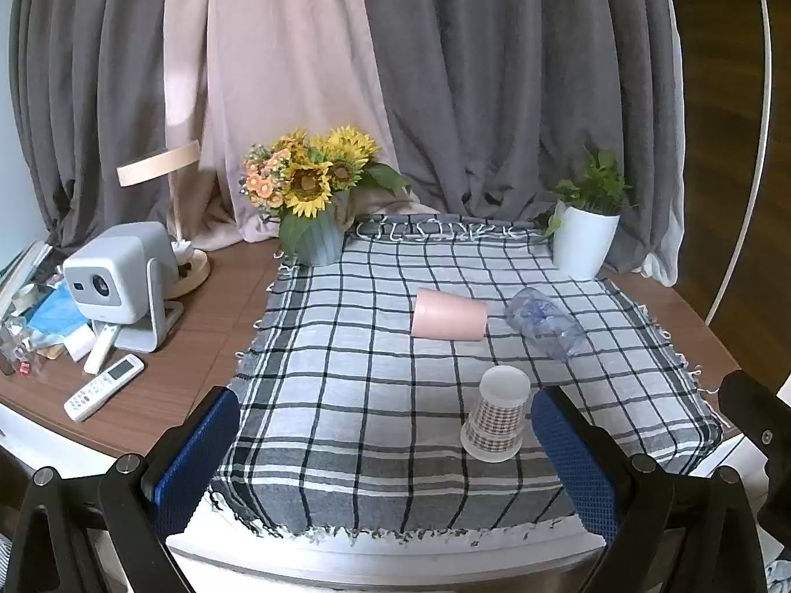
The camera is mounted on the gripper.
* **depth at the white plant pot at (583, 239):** 61.9 cm.
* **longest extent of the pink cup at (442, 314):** 10.5 cm.
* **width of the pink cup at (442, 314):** 6.6 cm.
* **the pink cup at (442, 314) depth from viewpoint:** 49.3 cm.
